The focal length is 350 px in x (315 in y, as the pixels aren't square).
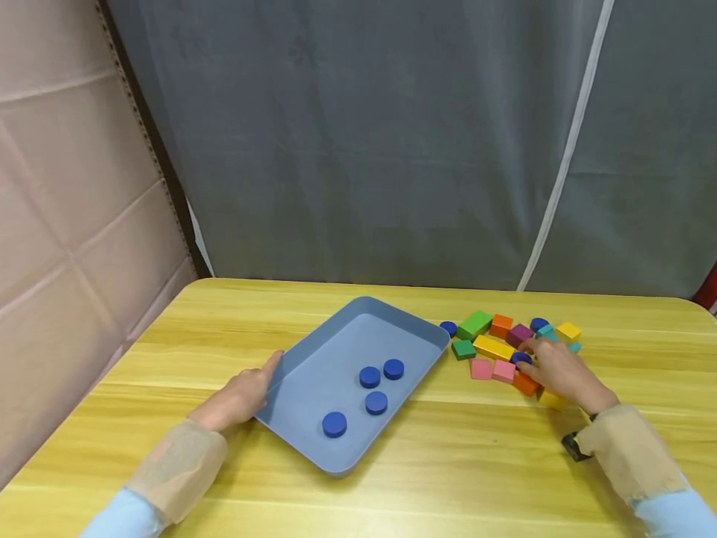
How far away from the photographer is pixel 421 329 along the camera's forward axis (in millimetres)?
557

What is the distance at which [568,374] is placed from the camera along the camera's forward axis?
377 millimetres

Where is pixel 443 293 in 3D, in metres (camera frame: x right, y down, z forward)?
(0.163, 0.052, 0.655)

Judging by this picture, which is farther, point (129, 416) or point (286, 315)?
point (286, 315)

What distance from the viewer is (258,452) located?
43.6cm

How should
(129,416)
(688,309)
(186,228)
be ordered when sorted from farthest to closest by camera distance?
(186,228), (688,309), (129,416)

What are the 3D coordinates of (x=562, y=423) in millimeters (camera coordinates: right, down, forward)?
(266, 224, 429)

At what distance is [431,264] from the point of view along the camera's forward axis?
2.106ft

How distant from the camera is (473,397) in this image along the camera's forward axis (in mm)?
470

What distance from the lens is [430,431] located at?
43.7 centimetres

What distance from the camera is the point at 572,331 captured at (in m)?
0.523

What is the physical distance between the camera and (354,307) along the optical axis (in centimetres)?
58.7

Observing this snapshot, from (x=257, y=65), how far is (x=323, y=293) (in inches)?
16.32

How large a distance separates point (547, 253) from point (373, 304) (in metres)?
0.325

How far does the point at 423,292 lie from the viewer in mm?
662

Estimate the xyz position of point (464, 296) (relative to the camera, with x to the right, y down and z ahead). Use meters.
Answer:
(0.201, 0.057, 0.643)

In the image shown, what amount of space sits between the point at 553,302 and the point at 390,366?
1.131 feet

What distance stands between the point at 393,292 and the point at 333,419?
290 mm

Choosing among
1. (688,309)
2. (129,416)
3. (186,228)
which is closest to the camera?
(129,416)

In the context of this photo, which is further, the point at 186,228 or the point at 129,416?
the point at 186,228

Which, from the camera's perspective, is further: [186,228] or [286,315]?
[186,228]

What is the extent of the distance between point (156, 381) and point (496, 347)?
0.507 meters

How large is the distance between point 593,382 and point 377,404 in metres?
0.262
